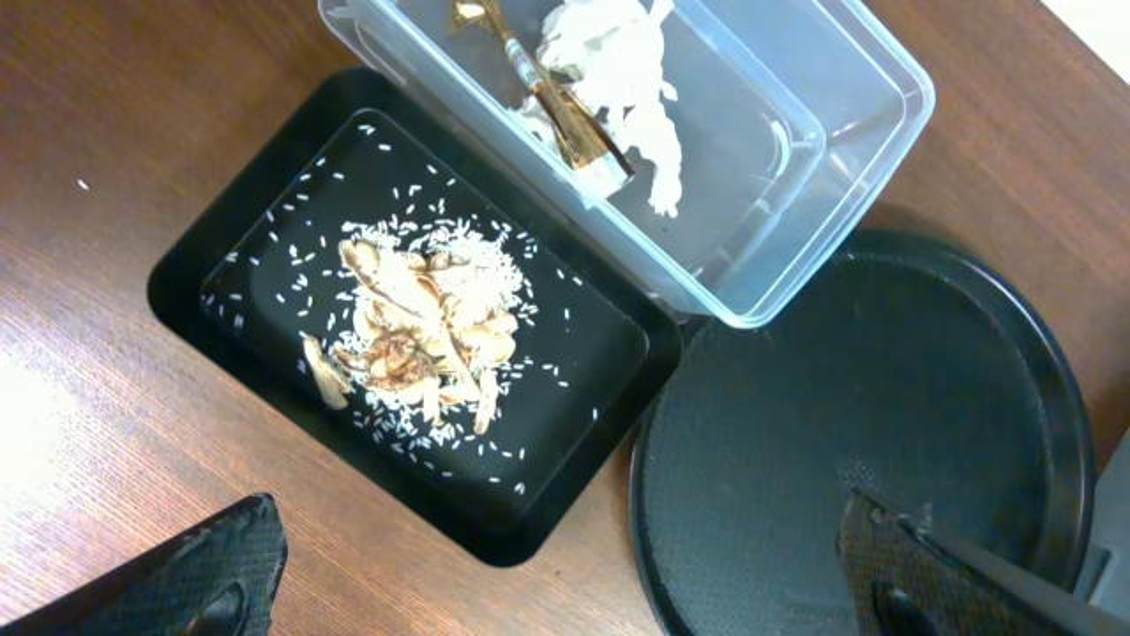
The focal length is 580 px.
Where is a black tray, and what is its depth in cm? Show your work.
Pixel: (359, 147)
Edge pixels: (240, 173), (599, 465)
Size in pixels = √((599 - 240)² + (465 - 173)²) = 463 px
True size ≈ 28.0 cm
Depth = focal length × true size / size in pixels = 580 × 28.0 / 463 = 35.1 cm
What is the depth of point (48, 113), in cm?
33.8
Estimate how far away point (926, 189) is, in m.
0.440
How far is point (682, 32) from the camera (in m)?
0.404
